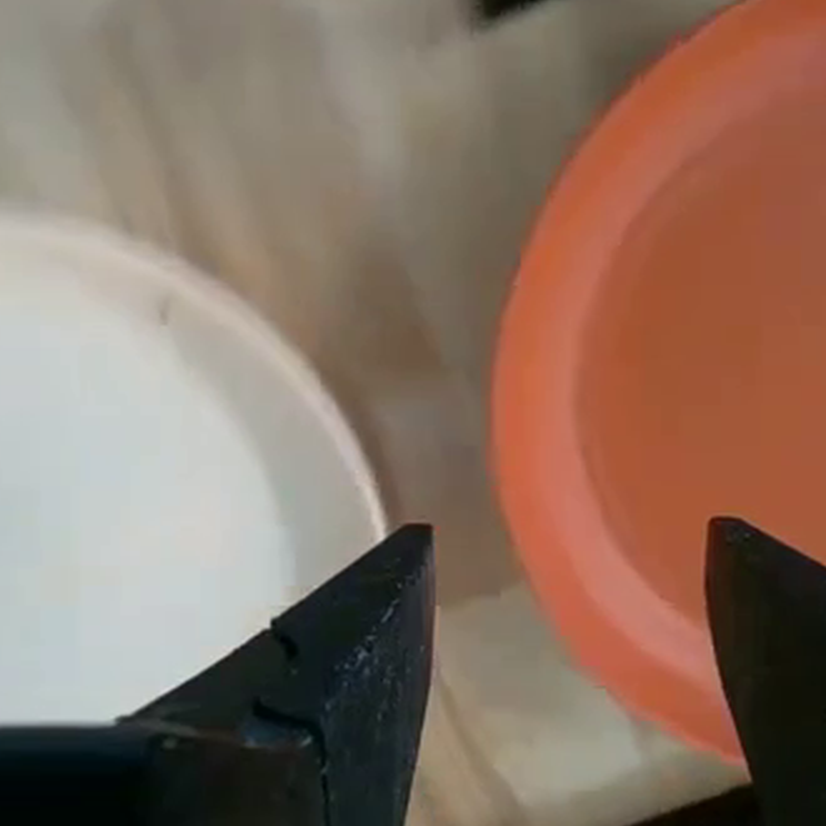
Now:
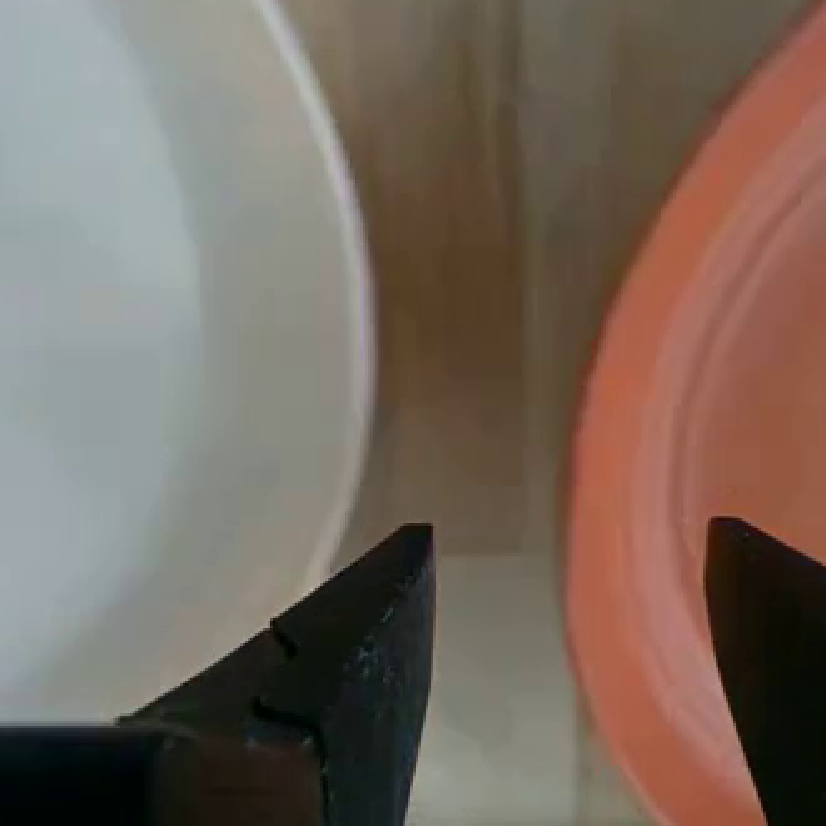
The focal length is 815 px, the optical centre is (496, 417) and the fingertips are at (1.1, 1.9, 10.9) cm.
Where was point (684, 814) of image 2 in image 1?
[672, 712]
